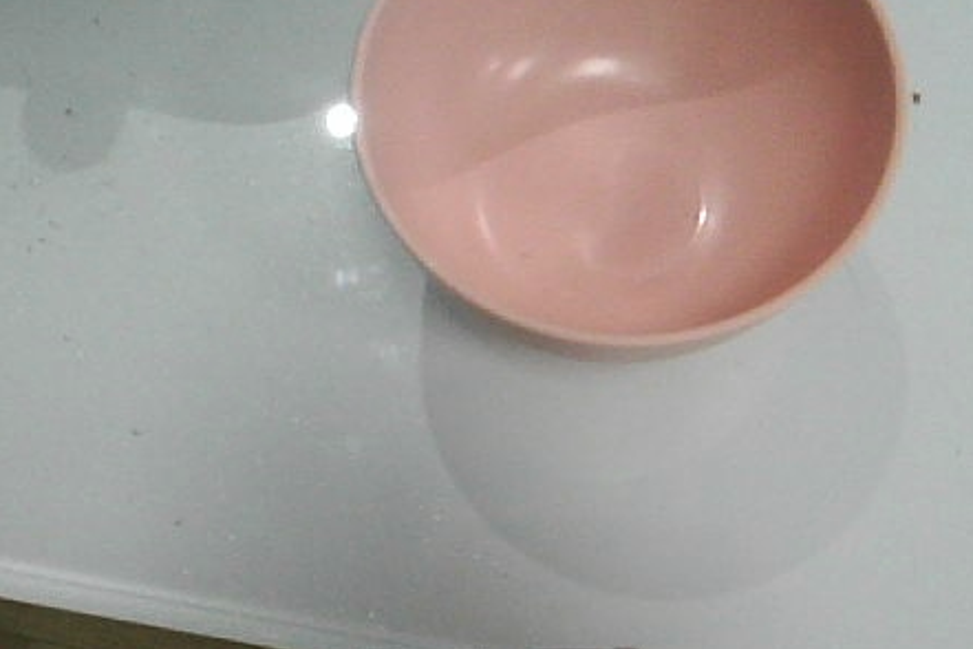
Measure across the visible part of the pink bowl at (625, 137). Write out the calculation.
Actual size ≈ 13.0 cm
Opposite edges: (358, 142), (899, 142)
Size in pixels = 899 - 358 = 541 px
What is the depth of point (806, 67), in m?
0.29
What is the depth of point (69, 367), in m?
0.31
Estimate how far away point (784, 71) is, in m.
0.30
